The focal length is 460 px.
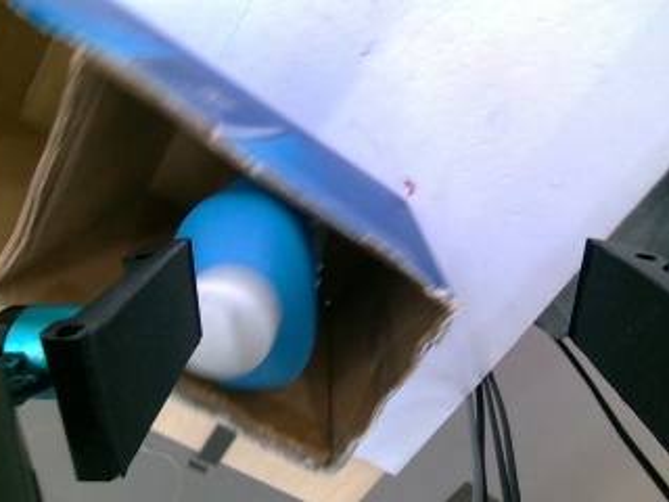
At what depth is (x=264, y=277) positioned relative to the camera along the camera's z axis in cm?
14.6

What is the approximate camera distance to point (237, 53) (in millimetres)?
289

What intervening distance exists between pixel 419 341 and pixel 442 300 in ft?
0.074

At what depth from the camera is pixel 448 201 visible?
1.052ft

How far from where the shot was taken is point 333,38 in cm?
28.6

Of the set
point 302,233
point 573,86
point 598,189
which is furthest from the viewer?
point 598,189

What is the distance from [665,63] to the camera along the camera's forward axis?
0.951 ft

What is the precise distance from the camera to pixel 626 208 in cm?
32.2

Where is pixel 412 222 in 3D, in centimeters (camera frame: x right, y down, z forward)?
(4.5, -1.6, 26.0)

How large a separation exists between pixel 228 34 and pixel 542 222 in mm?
250

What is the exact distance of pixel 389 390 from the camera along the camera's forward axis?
0.596ft

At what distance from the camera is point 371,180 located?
296 millimetres

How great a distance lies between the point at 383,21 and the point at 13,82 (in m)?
0.233

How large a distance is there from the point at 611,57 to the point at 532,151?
0.075 m

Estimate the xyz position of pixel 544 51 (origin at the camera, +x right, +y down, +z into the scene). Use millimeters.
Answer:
(136, -129, 288)

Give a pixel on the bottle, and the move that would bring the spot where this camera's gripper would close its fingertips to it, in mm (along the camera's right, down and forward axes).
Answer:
(251,298), offset (-37, 7, 24)

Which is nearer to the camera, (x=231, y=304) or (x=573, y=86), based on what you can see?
(x=231, y=304)

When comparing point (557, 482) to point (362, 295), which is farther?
point (557, 482)
